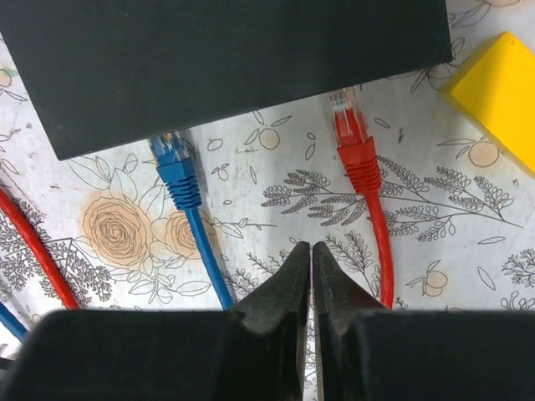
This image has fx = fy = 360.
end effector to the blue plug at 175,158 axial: 3 centimeters
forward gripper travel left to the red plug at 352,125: 4 centimeters
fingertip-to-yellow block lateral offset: right 7 centimeters
